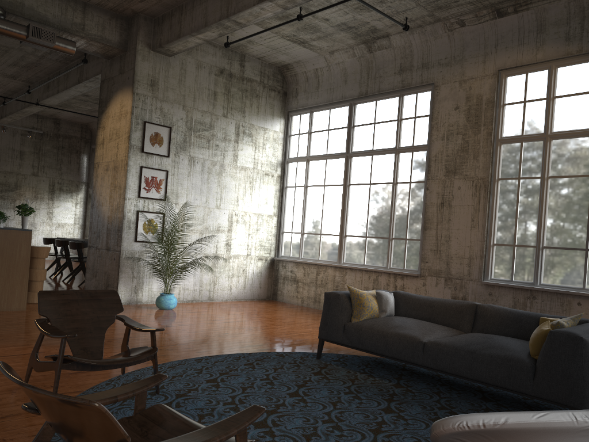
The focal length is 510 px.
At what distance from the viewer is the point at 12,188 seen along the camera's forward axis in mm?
17983

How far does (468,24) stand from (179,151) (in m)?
5.62

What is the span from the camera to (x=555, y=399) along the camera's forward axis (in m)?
4.06

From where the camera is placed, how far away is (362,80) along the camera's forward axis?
10.1 metres

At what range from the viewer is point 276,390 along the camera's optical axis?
469 cm

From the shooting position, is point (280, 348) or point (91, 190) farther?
point (91, 190)

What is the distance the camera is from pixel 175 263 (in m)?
9.02

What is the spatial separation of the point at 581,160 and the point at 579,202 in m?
0.60

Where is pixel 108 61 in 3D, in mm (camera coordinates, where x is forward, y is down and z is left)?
(10038, -3455, 3652)

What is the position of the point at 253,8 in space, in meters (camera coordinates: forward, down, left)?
(7.32, -3.28, 0.58)

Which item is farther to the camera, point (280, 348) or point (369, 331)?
point (280, 348)

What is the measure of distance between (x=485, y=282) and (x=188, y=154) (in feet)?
19.5

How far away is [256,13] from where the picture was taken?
7466mm

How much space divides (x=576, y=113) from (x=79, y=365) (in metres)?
7.19

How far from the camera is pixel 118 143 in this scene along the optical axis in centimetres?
949

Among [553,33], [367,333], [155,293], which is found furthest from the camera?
[155,293]

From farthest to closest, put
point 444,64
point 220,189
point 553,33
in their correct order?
point 220,189 > point 444,64 > point 553,33

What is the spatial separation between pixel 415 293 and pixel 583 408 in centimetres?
507

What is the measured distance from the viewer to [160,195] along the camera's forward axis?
8735 mm

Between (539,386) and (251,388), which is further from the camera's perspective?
(251,388)

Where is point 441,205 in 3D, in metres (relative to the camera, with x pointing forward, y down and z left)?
(8.71, -0.55, -2.51)

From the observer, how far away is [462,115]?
8.53m

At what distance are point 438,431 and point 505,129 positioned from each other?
7.47 m
